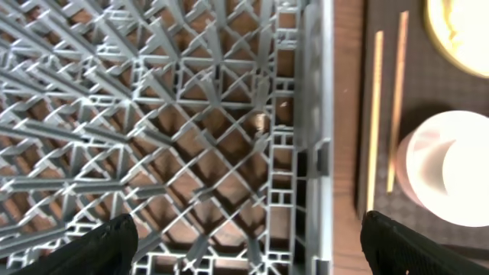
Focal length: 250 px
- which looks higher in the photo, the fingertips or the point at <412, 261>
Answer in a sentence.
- In the photo, the fingertips appear higher than the point at <412, 261>.
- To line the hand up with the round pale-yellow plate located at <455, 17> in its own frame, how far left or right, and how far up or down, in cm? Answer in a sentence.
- Aligning the claw with the round pale-yellow plate located at <455, 17> in the end effector's frame takes 27.5 centimetres right and 7.2 centimetres up.
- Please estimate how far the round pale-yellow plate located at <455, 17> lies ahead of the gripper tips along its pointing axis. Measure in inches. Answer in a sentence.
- The forward offset of the round pale-yellow plate located at <455, 17> from the gripper's fingertips along the approach axis is 11.4 inches.
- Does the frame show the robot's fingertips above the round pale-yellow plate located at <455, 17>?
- No.
